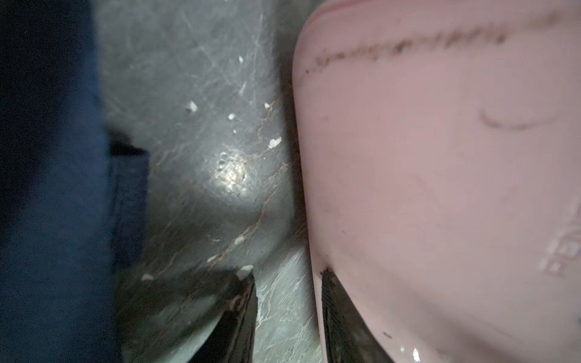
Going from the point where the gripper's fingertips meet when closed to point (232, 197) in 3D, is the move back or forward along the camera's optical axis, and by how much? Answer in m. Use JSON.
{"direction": "back", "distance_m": 0.018}

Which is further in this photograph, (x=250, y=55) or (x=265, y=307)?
(x=265, y=307)

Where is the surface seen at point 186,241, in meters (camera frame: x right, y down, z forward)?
(-0.036, 0.022, 0.070)

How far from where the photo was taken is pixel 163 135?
0.058 meters

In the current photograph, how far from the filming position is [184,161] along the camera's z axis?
6.3 centimetres

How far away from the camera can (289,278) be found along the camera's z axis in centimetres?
11.0

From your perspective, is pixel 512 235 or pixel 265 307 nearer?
pixel 512 235

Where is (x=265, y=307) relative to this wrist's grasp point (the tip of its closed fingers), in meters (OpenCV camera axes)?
(-0.012, 0.014, 0.011)

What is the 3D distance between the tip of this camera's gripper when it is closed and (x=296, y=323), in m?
0.050

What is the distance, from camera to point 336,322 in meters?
0.080

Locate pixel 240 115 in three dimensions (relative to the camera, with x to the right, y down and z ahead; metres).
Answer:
(-0.017, -0.018, 0.069)

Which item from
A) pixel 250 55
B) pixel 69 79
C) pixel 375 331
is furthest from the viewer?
pixel 375 331

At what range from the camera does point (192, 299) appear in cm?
7.8

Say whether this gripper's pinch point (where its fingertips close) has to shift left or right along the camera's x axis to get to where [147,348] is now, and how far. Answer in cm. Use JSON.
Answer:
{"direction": "left", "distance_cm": 5.0}

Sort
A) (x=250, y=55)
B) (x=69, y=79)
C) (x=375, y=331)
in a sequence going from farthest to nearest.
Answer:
(x=375, y=331), (x=250, y=55), (x=69, y=79)

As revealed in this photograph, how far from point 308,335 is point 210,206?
0.404 feet

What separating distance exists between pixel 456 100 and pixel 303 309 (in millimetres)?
129

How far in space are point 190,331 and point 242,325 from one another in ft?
0.073

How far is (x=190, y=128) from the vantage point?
0.061 metres

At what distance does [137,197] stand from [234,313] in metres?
0.051

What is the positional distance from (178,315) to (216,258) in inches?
0.92

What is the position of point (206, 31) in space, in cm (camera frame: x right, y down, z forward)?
(-2.3, -3.7, 5.6)

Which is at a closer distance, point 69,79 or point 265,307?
point 69,79

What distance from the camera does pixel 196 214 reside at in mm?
70

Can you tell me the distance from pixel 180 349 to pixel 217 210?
0.185 ft

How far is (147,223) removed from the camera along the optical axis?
62 mm

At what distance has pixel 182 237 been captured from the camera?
0.069 meters
